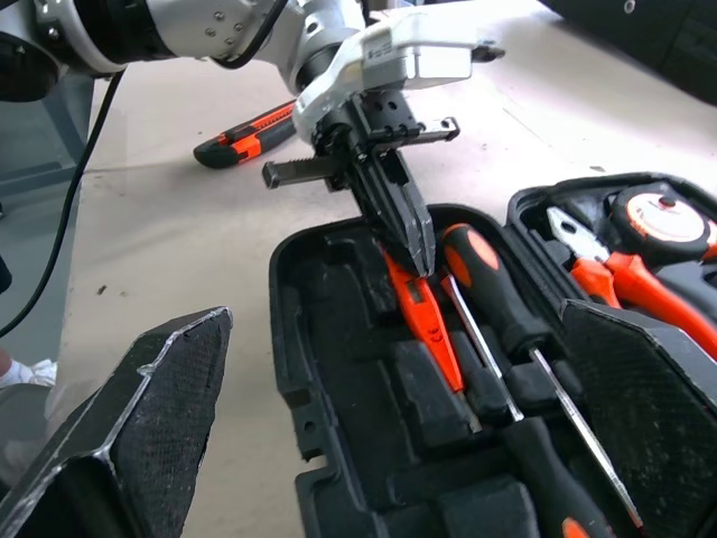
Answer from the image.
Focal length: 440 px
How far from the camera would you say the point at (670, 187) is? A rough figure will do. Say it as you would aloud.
Twenty-nine centimetres

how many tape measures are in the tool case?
there is one tape measure.

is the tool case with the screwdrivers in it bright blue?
no, it's black

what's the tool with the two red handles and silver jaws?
a pair of pliers

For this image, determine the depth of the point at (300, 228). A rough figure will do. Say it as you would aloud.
Thirty centimetres

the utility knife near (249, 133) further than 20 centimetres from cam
Yes

